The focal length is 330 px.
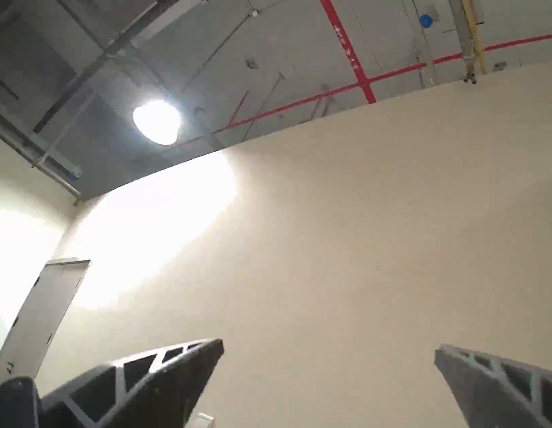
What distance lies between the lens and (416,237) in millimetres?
1077

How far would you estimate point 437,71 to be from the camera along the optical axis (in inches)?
151.32

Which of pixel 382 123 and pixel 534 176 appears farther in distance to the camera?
pixel 382 123

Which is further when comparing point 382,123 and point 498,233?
point 382,123

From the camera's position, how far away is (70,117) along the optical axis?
443.4cm

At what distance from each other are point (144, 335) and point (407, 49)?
4.127 metres

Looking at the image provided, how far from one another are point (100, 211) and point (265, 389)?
10.056ft

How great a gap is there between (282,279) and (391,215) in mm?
503

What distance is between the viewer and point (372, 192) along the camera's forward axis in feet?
4.409

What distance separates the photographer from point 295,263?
1.350 m

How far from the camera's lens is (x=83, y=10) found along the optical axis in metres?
4.096

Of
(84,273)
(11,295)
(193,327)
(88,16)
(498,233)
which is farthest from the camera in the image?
(88,16)

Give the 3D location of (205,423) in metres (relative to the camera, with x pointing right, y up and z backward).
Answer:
(-0.274, -0.756, -1.125)

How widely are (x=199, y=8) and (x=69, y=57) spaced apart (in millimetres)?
2106

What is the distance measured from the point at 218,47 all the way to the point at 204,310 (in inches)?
162.63

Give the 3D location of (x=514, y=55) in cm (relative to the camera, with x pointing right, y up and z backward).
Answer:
(266.3, 189.4, -329.9)

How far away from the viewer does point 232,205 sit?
6.374 ft

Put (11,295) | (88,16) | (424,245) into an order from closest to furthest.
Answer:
(424,245), (11,295), (88,16)

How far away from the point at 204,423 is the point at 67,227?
3.714 meters

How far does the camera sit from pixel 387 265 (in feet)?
3.525

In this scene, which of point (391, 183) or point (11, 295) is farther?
point (11, 295)

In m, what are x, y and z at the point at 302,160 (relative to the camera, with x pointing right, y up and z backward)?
(0.139, 0.296, -1.813)

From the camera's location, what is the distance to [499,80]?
1.334 meters
